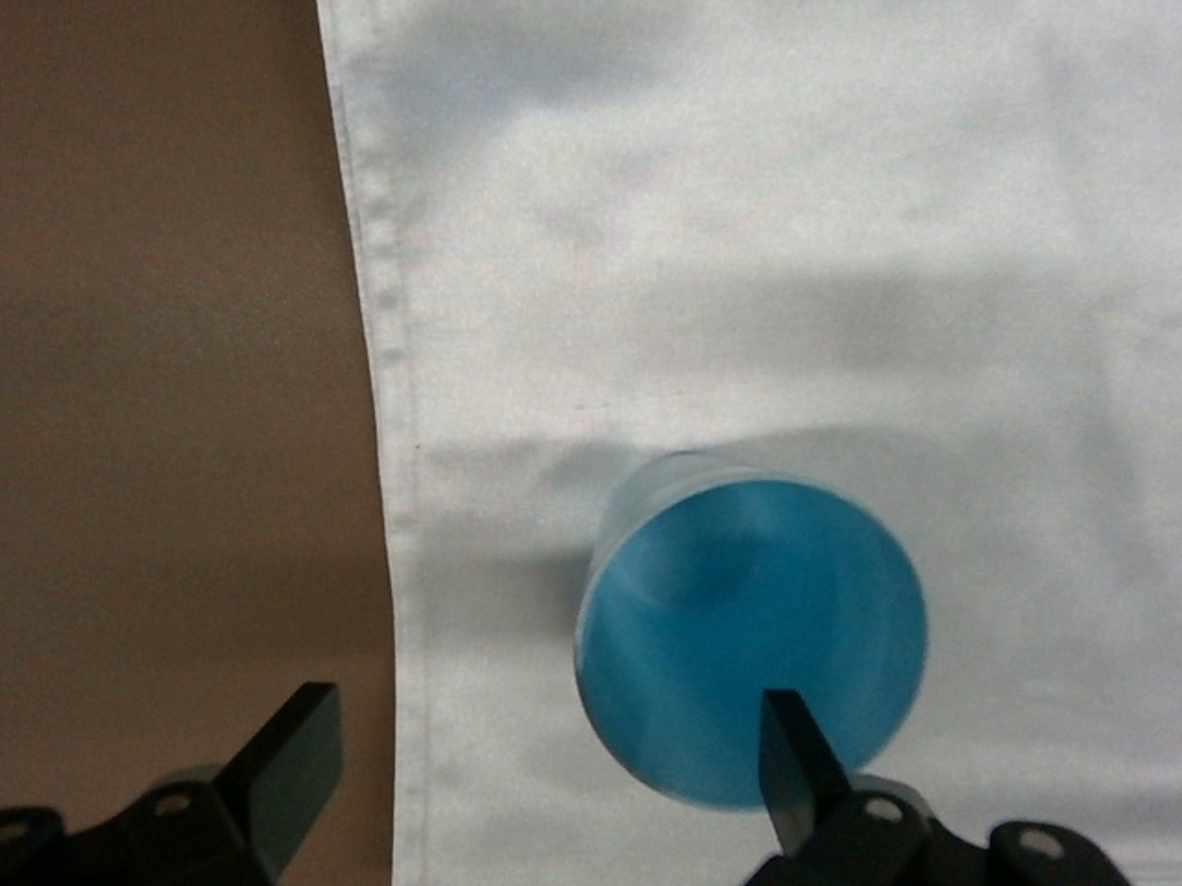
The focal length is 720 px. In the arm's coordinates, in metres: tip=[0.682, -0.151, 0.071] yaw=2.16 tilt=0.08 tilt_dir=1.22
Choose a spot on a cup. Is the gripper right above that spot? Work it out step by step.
Cup: pixel (741, 582)
Going straight down, the gripper lands at: (555, 609)
Gap right in the picture ≈ 0.060 m
Gap up in the picture ≈ 0.009 m
Picture right, in the arm's axes = (cos(yaw), sin(yaw)) = (cos(2.16), sin(2.16)) = (-0.556, 0.831)
Picture up, in the arm's axes = (-sin(yaw), cos(yaw)) = (-0.831, -0.556)
Move = gap right × picture right + gap up × picture up = 0.060 × (-0.556, 0.831) + 0.009 × (-0.831, -0.556) = (-0.041, 0.045) m
Target = tip + move = (0.682, -0.151) + (-0.041, 0.045) = (0.641, -0.106) m
Distance to move = √((-0.041)² + 0.045²) = 0.061 m
Lined up (within 0.02 m)? 0.061 ≥ 0.02, so no
